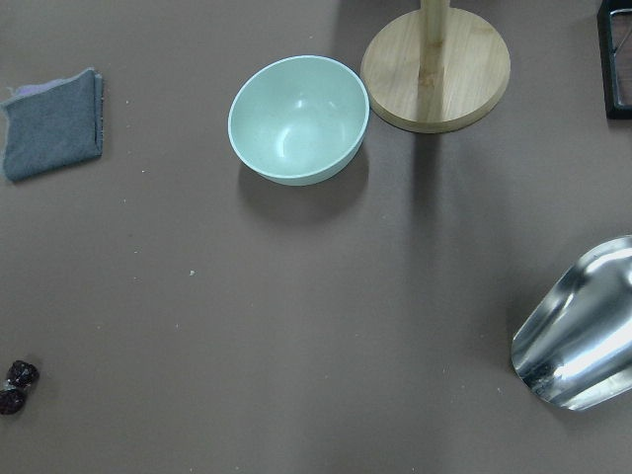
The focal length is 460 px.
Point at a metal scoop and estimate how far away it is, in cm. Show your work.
Pixel: (571, 350)
Endpoints: (571, 267), (571, 409)
Span in pixels = 409 - 267 = 142 px
True span: about 10.5 cm
Distance from the camera = focal length * true span / span in pixels = 460 * 10.5 / 142 = 34.0 cm
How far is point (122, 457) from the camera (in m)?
0.403
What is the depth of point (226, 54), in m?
0.538
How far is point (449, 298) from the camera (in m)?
0.395
